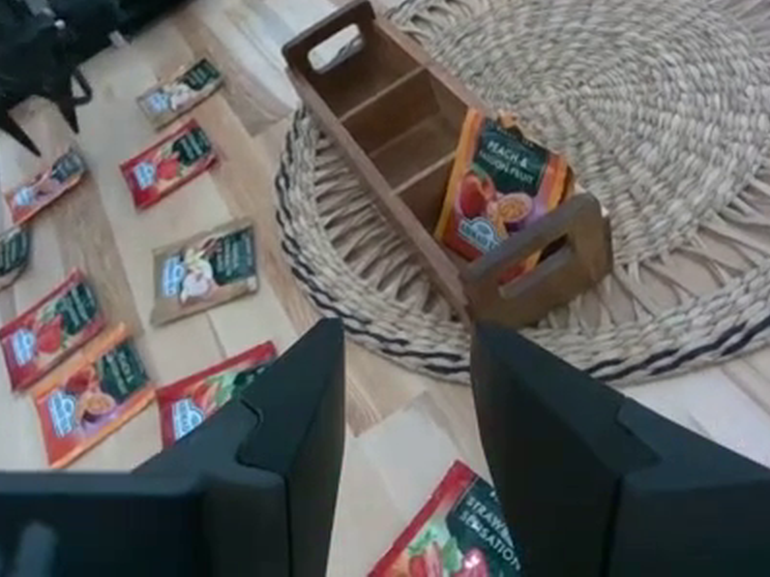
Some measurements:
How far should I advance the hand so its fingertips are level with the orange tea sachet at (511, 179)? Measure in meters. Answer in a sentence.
Depth-wise, along the approach, the orange tea sachet at (511, 179) lies in front of the fingers by 0.198 m.
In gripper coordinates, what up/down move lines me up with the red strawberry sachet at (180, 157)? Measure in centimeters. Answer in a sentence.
The TCP, moving up or down in the gripper's frame to center on the red strawberry sachet at (180, 157), needs to go 6.7 cm down.
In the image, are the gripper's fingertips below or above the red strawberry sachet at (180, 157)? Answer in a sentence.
In the image, the gripper's fingertips are below the red strawberry sachet at (180, 157).
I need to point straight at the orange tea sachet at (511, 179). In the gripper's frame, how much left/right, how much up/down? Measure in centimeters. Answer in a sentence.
The in-plane displacement from the gripper axis to the orange tea sachet at (511, 179) amounts to 6.8 cm right and 2.7 cm down.
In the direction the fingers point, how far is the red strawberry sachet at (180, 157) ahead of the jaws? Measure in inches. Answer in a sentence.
The approach-axis offset between the TCP and the red strawberry sachet at (180, 157) is 15.9 in.
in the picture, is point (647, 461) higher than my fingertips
No.
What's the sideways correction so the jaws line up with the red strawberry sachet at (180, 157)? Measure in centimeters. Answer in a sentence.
Seen from the wrist camera, the red strawberry sachet at (180, 157) is offset from the fingertips by 14.7 cm left.
